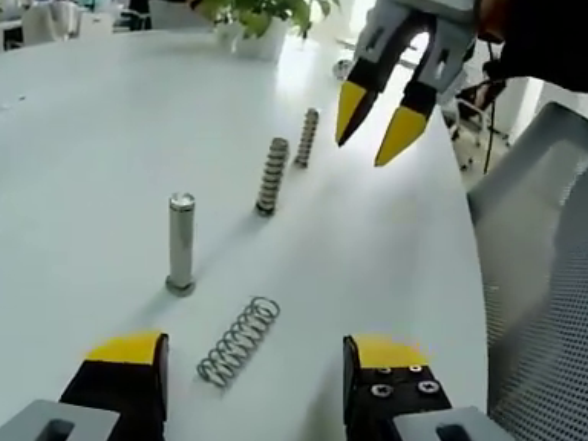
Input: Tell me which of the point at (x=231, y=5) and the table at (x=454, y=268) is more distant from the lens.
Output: The point at (x=231, y=5).
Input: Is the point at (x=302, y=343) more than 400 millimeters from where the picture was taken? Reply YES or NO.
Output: NO.
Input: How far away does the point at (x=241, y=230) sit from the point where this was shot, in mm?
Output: 220 millimeters.
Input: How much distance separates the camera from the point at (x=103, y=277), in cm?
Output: 15.6 centimeters.
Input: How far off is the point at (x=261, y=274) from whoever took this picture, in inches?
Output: 7.5 inches.
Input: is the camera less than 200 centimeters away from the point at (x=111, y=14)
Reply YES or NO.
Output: NO.
